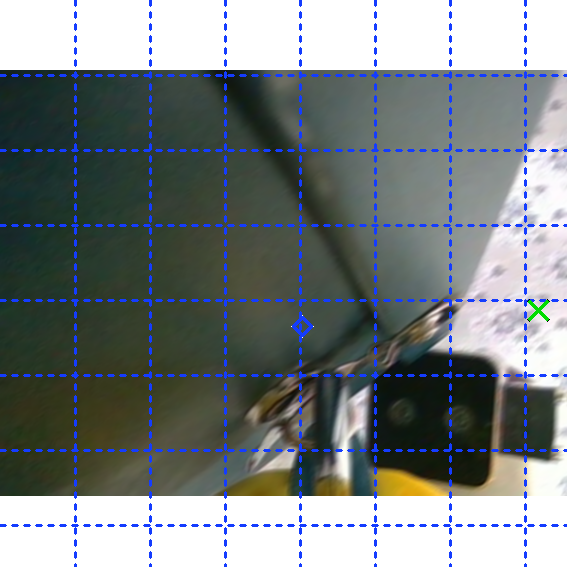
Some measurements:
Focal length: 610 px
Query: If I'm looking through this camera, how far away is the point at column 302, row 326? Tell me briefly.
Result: Roughly 0.086 metres.
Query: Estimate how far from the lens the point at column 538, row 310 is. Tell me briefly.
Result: 0.634 metres or so.
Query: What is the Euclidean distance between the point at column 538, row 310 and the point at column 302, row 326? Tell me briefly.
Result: Around 0.611 metres, point to point.
